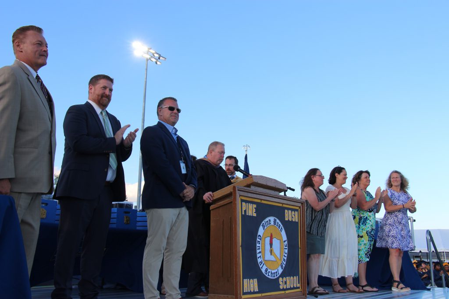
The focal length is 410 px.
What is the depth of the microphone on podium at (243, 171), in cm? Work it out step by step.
Edge pixels: (233, 165), (248, 176)
Physical size ~ 18.4 cm
Size in pixels = sqrt((248 - 233)**2 + (176 - 165)**2) = 19 px
Depth = focal length * physical size / size in pixels = 410 * 18.4 / 19 = 397.1 cm
